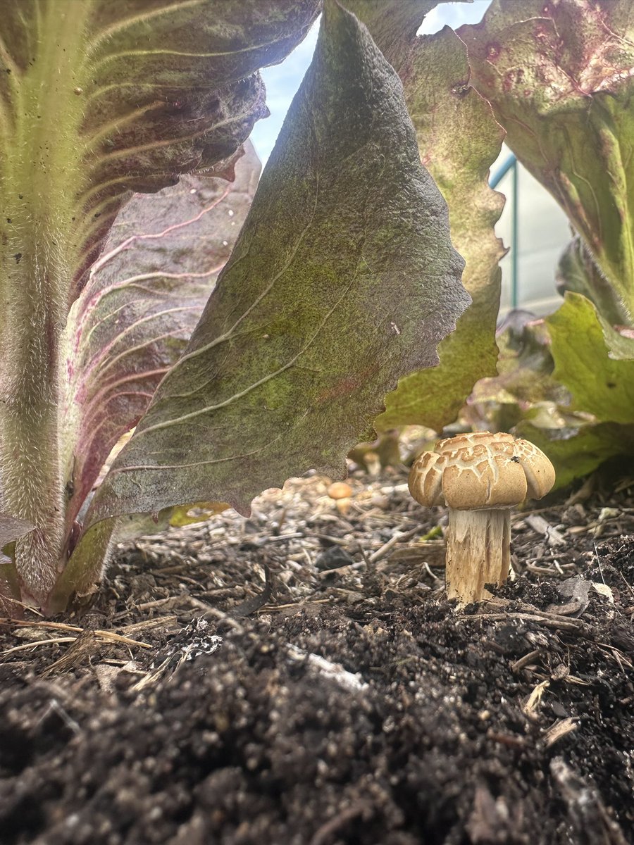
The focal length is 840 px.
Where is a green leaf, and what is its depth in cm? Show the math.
Location: (470, 220)
Edge pixels: (453, 34), (453, 419)
Span in pixels = 419 - 34 = 385 px
True span ~ 13.1 cm
Depth = focal length * true span / span in pixels = 840 * 13.1 / 385 = 28.6 cm
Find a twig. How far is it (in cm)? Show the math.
Location: (393, 542)
Edge pixels: (369, 559), (420, 525)
Span in pixels = sqrt((420 - 369)**2 + (559 - 525)**2) = 61 px
True span ~ 2.4 cm
Depth = focal length * true span / span in pixels = 840 * 2.4 / 61 = 33.0 cm
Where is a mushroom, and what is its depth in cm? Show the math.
Location: (478, 503)
Edge pixels: (465, 603), (489, 434)
Span in pixels = sqrt((489 - 465)**2 + (603 - 434)**2) = 171 px
True span ~ 5.3 cm
Depth = focal length * true span / span in pixels = 840 * 5.3 / 171 = 26.0 cm
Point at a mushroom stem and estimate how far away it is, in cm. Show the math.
Location: (477, 552)
Edge pixels: (465, 603), (486, 510)
Span in pixels = sqrt((486 - 465)**2 + (603 - 510)**2) = 95 px
True span ~ 3.0 cm
Depth = focal length * true span / span in pixels = 840 * 3.0 / 95 = 26.5 cm
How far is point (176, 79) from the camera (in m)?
0.21
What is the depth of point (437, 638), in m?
0.21
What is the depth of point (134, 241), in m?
0.29
